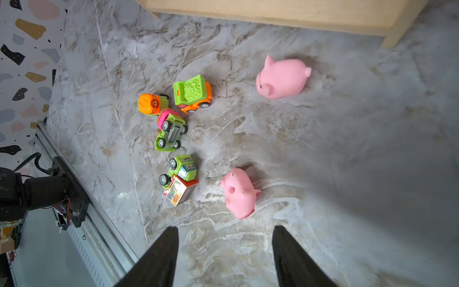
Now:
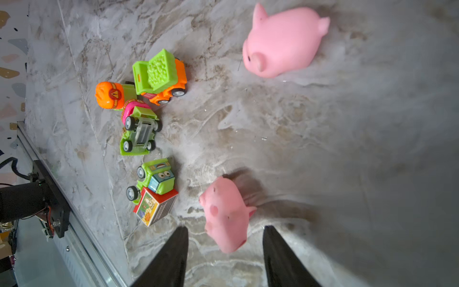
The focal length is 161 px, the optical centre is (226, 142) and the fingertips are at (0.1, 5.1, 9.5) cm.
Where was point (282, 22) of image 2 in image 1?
[283, 67]
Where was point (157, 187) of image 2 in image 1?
[185, 175]
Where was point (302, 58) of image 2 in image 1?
[295, 89]
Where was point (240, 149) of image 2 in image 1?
[250, 148]
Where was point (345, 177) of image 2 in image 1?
[322, 167]
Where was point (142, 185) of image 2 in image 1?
[173, 173]
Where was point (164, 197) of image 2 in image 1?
[189, 183]
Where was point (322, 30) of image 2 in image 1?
[307, 74]
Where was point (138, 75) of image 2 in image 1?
[177, 91]
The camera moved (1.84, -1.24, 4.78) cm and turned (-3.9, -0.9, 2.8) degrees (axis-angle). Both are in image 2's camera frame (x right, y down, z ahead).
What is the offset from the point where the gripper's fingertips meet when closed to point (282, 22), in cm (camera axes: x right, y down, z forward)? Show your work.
In image 1: (283, 67)
Lens distortion: small
With the camera's turn undone = (283, 67) rotated by (3.9, 0.9, -2.8) degrees = (284, 50)
Shift in y = 50 − 22 = 28 px
Pixels from centre = 50 − 142 = -92 px
Depth = (focal length × move down − pixels from centre × move ahead) / shift = (161 × (-1.24) − (-92) × 4.78) / 28 = (-199.64 − (-439.76)) / 28 = 240.12 / 28 = 8.6 cm
Right of the camera ≈ 3.0 cm
Down from the camera ≈ -5.9 cm
From the fingertips = (right, down, depth) − fingertips = (3.0, -5.9, 8.6) − (0.1, 5.1, 9.5) = (2.9, -11.0, -0.9) cm
Would the fingertips close on that exact spot? no
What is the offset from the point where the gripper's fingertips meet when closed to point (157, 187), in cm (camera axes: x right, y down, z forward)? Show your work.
In image 1: (185, 175)
Lens distortion: small
With the camera's turn undone = (185, 175) rotated by (3.9, 0.9, -2.8) degrees = (190, 165)
Shift in x = 190 − 157 = 33 px
Pixels from centre = 190 − 226 = -36 px
Depth = (focal length × move right − pixels from centre × move ahead) / shift = (161 × 1.84 − (-36) × 4.78) / 33 = (296.24 − (-172.08)) / 33 = 468.32 / 33 = 14.2 cm
Right of the camera ≈ -6.1 cm
Down from the camera ≈ 3.7 cm
From the fingertips = (right, down, depth) − fingertips = (-6.1, 3.7, 14.2) − (0.1, 5.1, 9.5) = (-6.2, -1.4, 4.7) cm
Would the fingertips close on that exact spot? no
